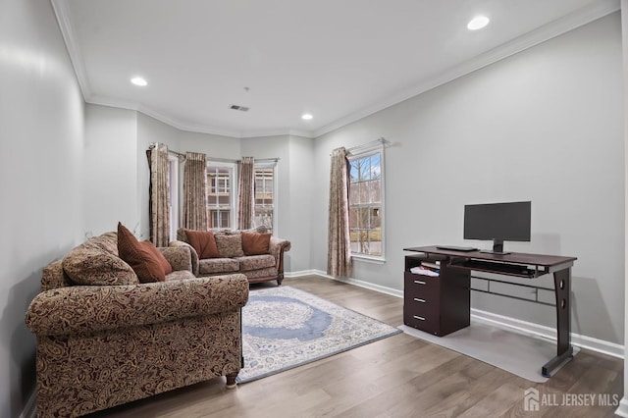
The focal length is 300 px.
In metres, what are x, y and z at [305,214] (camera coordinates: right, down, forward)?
(-0.17, 0.11, 6.02)

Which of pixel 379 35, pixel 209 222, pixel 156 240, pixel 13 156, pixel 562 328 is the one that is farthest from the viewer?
pixel 209 222

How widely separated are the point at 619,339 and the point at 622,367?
25 cm

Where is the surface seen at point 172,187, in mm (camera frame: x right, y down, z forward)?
(-2514, -374, 5371)

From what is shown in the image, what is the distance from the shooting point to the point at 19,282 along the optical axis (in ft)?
5.71

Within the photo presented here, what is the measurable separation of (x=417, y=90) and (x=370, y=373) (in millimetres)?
3446

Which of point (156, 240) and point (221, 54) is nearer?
point (221, 54)

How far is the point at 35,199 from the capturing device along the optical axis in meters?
2.01

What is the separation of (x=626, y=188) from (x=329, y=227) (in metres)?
3.93

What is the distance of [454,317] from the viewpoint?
3.00 metres

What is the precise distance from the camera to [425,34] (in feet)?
9.47

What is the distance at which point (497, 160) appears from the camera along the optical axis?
10.5 feet

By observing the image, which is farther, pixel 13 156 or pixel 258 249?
pixel 258 249

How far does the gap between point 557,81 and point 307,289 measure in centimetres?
387

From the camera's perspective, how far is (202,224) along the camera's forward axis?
545 centimetres

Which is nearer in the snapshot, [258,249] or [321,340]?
[321,340]

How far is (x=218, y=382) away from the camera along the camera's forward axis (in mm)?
2113

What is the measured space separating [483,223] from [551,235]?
58 cm

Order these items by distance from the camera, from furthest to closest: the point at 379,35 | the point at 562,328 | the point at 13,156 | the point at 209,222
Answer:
the point at 209,222 > the point at 379,35 > the point at 562,328 > the point at 13,156

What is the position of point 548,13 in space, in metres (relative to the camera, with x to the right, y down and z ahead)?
(2.01, -1.68, 2.61)

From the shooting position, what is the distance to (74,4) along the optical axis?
2457 mm

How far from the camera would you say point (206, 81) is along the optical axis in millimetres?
3850

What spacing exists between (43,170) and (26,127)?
46cm
